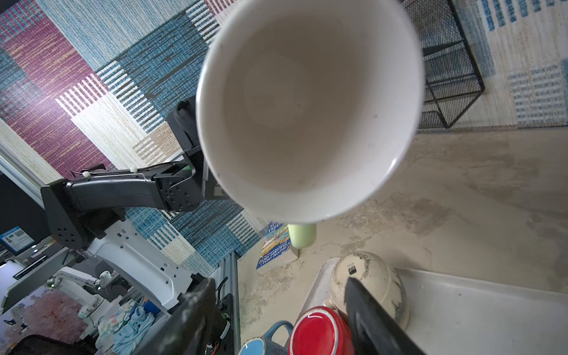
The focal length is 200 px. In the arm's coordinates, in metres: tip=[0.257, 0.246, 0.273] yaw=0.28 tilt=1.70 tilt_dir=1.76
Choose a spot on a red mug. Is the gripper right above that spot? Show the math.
Red mug: pixel (320, 335)
Where the gripper would land: below the picture
Error right in the picture ~ -0.058 m
Error up in the picture ~ 0.103 m
Picture right, in the arm's axes = (cos(yaw), sin(yaw)) = (cos(0.28), sin(0.28)) = (0.961, 0.276)
Picture up, in the arm's axes = (-sin(yaw), cos(yaw)) = (-0.276, 0.961)
Move = error right * picture right + error up * picture up = -0.058 * (0.961, 0.276) + 0.103 * (-0.276, 0.961) = (-0.084, 0.083) m
New position = tip + move = (0.257, 0.246) + (-0.084, 0.083) = (0.173, 0.329) m
Length of the move = sqrt((-0.084)**2 + 0.083**2) = 0.118 m
Lined up (within 0.02 m)? 0.118 >= 0.02, so no
